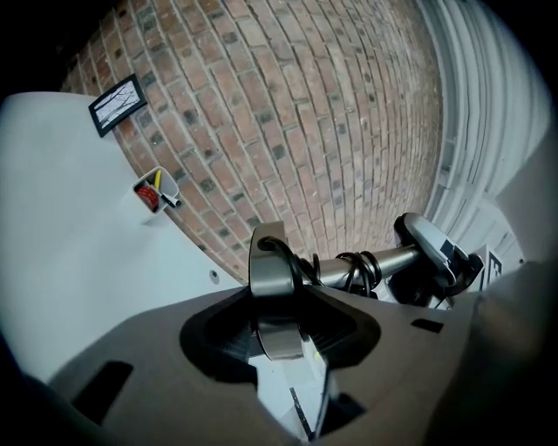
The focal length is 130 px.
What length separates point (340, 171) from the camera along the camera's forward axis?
457 millimetres

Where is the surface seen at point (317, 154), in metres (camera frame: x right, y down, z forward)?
(0.129, -0.227, 0.399)

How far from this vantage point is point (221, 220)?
17.13 inches

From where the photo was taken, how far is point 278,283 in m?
0.083

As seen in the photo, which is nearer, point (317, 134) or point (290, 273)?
point (290, 273)

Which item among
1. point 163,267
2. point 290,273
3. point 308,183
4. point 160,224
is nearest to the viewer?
point 290,273

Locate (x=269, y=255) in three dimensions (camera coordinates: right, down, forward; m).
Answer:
(-0.006, 0.023, 0.092)

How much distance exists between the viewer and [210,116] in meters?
0.260

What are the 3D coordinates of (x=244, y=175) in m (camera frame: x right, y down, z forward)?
(-0.103, -0.142, 0.376)

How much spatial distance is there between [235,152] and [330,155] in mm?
313

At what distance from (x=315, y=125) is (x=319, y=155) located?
0.097 m

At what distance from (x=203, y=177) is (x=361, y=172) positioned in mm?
591

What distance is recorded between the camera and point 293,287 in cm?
8.4

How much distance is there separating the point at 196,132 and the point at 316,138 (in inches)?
13.78

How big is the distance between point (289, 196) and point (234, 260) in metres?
0.363

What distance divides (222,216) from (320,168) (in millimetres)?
376

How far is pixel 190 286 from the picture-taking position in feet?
1.046

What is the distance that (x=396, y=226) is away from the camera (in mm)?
159

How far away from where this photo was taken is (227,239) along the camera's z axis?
0.484m

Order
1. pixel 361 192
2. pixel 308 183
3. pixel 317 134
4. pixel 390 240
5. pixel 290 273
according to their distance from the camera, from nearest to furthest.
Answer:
pixel 290 273 < pixel 317 134 < pixel 308 183 < pixel 361 192 < pixel 390 240

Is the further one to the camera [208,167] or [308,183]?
[308,183]

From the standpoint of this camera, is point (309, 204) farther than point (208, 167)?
Yes

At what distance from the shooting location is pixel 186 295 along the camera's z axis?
285 millimetres
